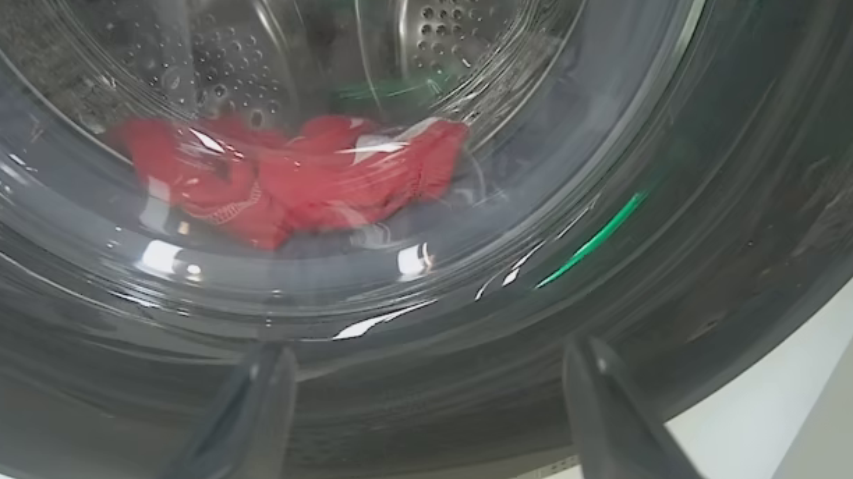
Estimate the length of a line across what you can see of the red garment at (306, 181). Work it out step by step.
True size: about 13.9 cm
Opposite edges: (148, 185), (450, 179)
Size in pixels = sqrt((450 - 148)^2 + (185 - 179)^2) = 302 px
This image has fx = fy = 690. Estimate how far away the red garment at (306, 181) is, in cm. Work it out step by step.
Depth = focal length * true size / size in pixels = 690 * 13.9 / 302 = 31.8 cm
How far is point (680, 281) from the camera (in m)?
0.264
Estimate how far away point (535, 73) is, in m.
0.294
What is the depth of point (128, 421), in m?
0.281
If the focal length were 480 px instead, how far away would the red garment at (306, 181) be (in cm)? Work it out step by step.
Depth = focal length * true size / size in pixels = 480 * 13.9 / 302 = 22.1 cm
